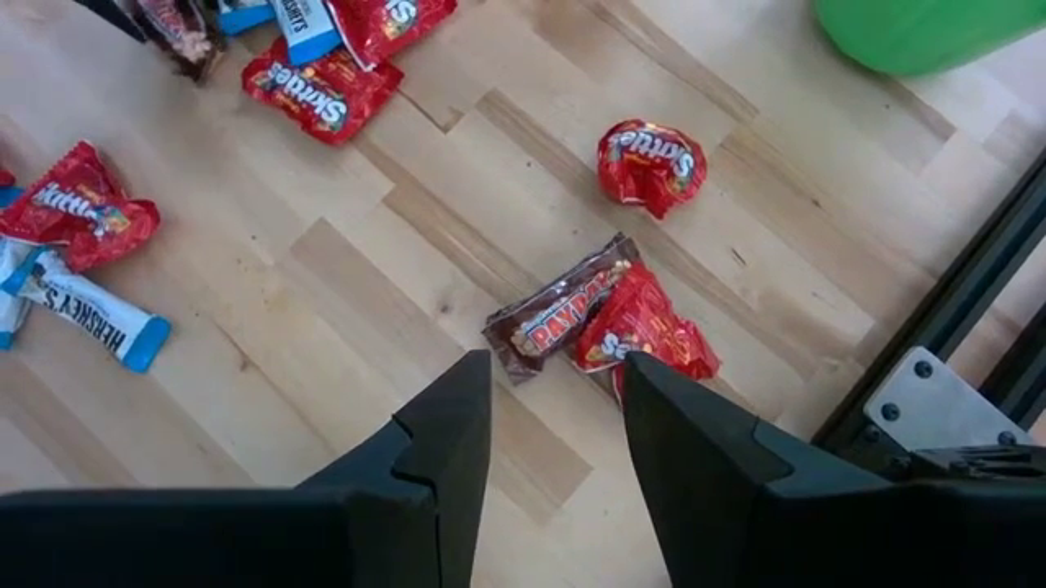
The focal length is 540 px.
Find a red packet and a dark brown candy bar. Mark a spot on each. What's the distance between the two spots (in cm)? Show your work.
Red packet: at (329, 95), depth ≈ 32.1 cm
Dark brown candy bar: at (535, 325), depth ≈ 29.1 cm
Gap across the image ≈ 18.5 cm
Depth gap = 32.1 − 29.1 = 3.0 cm
Straight-line distance = √(gap across the image² + depth gap²) = √(18.5² + 3.0²) = 18.7 cm
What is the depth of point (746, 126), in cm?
32.9
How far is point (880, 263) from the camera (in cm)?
31.7
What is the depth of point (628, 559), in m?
0.293
